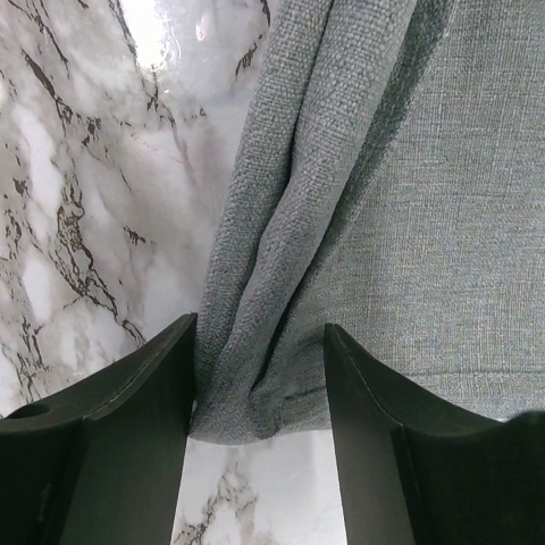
Is the napkin at pixel (424, 204) still farther away than 1.6 cm along the line the tool tip is pointing? Write 1 for yes and 0 for no.
1
Exercise: find the lateral displacement from the fingertips to the napkin at pixel (424, 204). (Unit: centimetres) Reply in plain English.
For the fingers to line up with the napkin at pixel (424, 204), the hand should shift 5.4 cm right.
